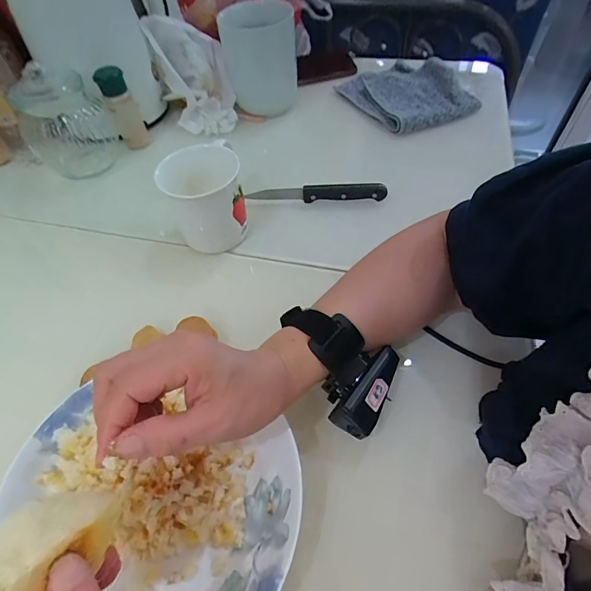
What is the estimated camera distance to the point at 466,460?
0.275 metres

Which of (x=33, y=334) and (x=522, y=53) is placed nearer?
(x=33, y=334)

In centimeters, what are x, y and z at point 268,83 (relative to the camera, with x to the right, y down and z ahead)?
(-4.2, -33.2, 58.5)

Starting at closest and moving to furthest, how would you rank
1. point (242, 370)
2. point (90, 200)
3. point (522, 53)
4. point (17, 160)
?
1. point (242, 370)
2. point (17, 160)
3. point (90, 200)
4. point (522, 53)

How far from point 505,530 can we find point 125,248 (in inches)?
17.84

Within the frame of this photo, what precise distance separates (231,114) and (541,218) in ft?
1.548

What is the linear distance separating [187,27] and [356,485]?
644 millimetres

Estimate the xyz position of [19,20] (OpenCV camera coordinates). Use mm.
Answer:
(-356, -354, 481)

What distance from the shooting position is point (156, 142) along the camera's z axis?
608 mm

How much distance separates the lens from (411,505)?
0.891ft

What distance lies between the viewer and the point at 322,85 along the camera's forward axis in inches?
23.86

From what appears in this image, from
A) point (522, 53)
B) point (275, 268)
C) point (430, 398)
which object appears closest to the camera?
point (430, 398)

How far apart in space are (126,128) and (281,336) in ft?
1.485

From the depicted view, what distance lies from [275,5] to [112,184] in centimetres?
36.4

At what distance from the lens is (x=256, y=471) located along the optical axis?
275mm

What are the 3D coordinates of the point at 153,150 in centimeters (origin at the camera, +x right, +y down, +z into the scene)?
(-23.0, -23.4, 60.4)

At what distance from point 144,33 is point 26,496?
1.991ft

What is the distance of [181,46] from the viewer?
1.862ft

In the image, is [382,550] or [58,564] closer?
[58,564]

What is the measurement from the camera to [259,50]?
549 mm

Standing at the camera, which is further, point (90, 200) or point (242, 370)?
point (90, 200)

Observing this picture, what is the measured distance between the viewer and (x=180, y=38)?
0.564 m

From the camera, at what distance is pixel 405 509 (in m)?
0.271
